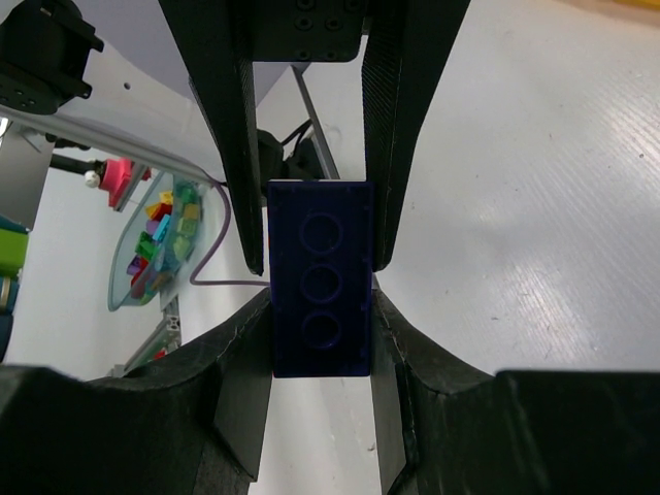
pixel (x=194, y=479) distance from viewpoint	7cm.
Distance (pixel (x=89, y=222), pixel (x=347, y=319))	183cm.
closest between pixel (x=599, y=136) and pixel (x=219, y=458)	Pixel (x=219, y=458).
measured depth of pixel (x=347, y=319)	13cm.
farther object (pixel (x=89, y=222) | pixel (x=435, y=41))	Pixel (x=89, y=222).
